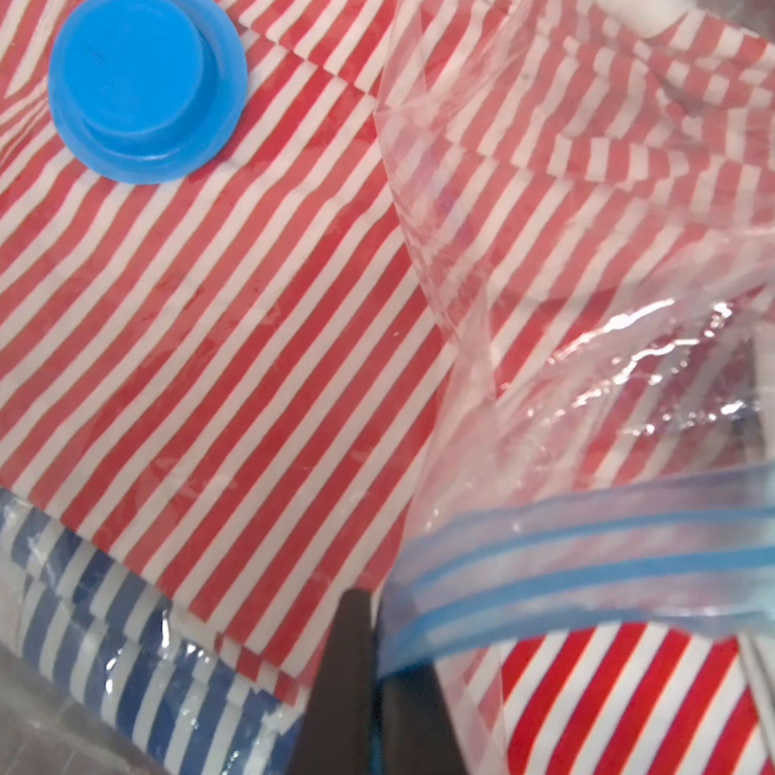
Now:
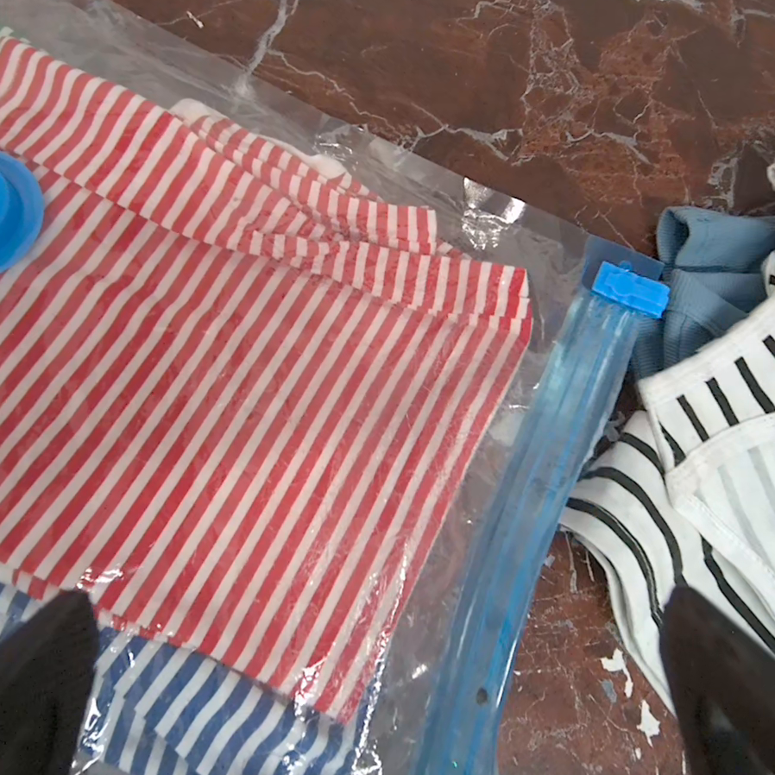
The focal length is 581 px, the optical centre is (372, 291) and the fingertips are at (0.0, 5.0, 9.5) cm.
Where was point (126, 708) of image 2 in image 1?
out of view
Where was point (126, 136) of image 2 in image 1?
out of view
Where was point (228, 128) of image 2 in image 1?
out of view
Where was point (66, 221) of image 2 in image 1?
[282, 108]
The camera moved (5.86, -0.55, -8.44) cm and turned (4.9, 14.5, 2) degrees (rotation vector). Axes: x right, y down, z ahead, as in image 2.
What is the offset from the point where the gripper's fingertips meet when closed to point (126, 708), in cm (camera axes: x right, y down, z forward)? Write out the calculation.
Same point in image 1: out of view, so can't triangulate
Estimated depth ≈ 19.8 cm
Right of the camera ≈ -8.4 cm
Down from the camera ≈ 13.4 cm
From the fingertips = (right, down, depth) - fingertips = (-8.4, 13.4, 19.8) - (0.0, 5.0, 9.5) = (-8.4, 8.4, 10.3) cm
Between the fingers? no
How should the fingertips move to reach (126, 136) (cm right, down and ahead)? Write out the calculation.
Same point in image 1: out of view, so can't triangulate
Estimated depth ≈ 24.9 cm
Right of the camera ≈ -10.5 cm
Down from the camera ≈ -6.2 cm
From the fingertips = (right, down, depth) - fingertips = (-10.5, -6.2, 24.9) - (0.0, 5.0, 9.5) = (-10.5, -11.2, 15.4) cm
Between the fingers? no
